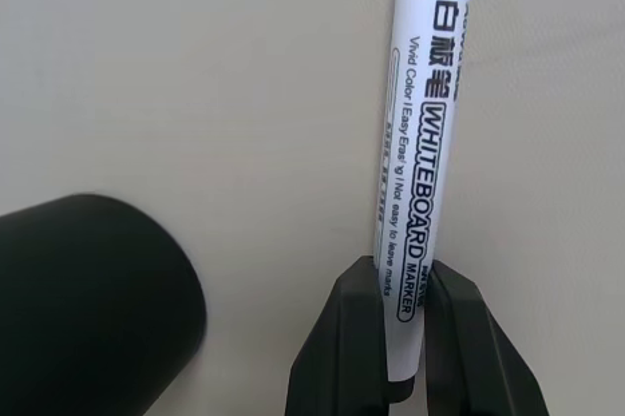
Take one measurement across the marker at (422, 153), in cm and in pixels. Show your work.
Actual size ≈ 1.4 cm
Endpoints: (383, 149), (448, 156)
Size in the image = sqrt((448 - 383)^2 + (156 - 149)^2) = 65 px
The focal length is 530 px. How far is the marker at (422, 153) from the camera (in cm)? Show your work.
Depth = focal length * actual size / size in the image = 530 * 1.4 / 65 = 11.4 cm
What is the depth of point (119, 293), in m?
0.124
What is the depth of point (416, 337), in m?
0.126
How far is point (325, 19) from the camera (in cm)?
11.5
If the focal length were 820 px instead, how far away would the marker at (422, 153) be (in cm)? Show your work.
Depth = focal length * actual size / size in the image = 820 * 1.4 / 65 = 17.7 cm
